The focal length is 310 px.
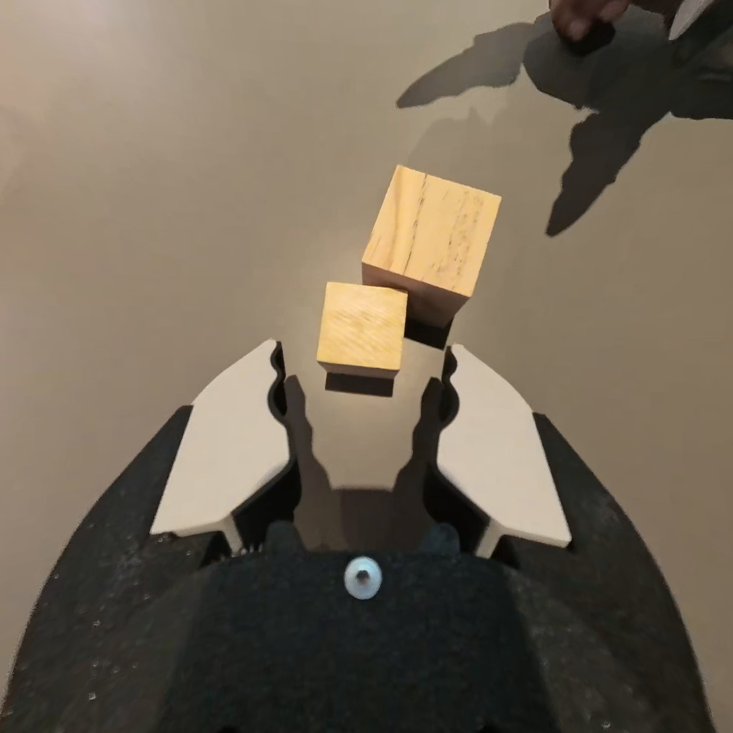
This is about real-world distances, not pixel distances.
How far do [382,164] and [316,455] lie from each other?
186 millimetres

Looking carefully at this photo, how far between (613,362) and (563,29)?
0.687 feet

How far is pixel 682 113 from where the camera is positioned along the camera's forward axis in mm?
204

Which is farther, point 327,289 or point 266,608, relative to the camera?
point 327,289

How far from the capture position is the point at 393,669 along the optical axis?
4.1 centimetres

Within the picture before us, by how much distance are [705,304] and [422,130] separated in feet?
0.669

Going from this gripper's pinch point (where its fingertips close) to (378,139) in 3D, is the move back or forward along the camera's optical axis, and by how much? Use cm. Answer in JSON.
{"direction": "forward", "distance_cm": 5.8}

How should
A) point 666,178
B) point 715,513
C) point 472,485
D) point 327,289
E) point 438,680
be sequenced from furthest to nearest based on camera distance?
point 666,178
point 715,513
point 327,289
point 472,485
point 438,680

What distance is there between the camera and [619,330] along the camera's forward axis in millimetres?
181

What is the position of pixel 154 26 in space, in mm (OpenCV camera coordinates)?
(-148, -237, 215)

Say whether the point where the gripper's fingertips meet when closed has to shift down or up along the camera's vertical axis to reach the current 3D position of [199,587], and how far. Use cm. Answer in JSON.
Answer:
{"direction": "down", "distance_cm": 4.4}

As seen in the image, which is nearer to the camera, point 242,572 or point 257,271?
point 242,572

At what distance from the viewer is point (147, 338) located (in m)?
0.181

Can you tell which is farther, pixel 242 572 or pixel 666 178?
pixel 666 178

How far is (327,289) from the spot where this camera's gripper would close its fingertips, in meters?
0.032

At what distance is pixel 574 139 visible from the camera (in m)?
0.201

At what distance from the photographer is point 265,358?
0.361 feet

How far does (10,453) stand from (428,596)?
241 mm

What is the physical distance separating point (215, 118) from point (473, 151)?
0.562 ft

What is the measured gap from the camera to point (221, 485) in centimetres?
6.7

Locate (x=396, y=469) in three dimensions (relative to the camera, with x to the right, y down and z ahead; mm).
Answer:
(16, 57, 169)

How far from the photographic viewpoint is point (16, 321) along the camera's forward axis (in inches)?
7.17

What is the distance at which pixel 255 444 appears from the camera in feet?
0.252

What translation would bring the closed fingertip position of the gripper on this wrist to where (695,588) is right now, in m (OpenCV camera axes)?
(0.171, 0.125, 0.016)

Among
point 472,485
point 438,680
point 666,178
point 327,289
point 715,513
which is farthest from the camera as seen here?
point 666,178

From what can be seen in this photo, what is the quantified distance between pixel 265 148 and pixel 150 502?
0.219m

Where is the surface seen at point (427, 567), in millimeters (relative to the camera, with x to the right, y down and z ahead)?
(10, 33, 51)
